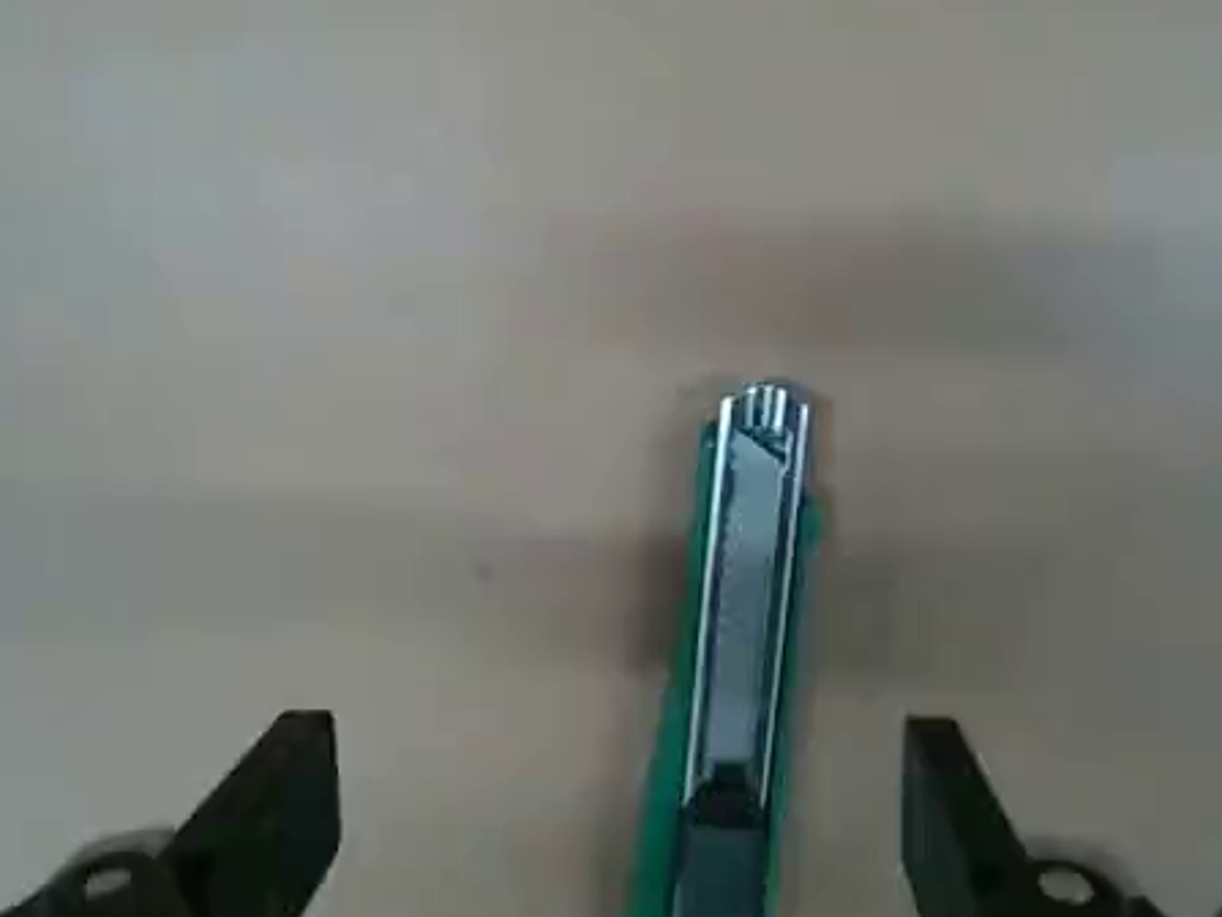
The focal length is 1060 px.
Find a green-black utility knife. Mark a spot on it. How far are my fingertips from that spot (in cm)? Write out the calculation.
Where the fingertips would meet: pixel (625, 740), depth ≈ 15.6 cm
Green-black utility knife: pixel (716, 790), depth ≈ 25.4 cm
Ahead = object depth - fingertip depth = 25.4 - 15.6 = 9.8 cm
Right of the fingertips ≈ 1.7 cm
Down from the fingertips ≈ 4.4 cm
Distance = √(ahead² + right² + down²) = √(9.8² + 1.7² + 4.4²) = 10.9 cm
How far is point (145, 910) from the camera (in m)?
0.10
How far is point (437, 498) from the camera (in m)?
0.26
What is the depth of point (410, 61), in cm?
24.6
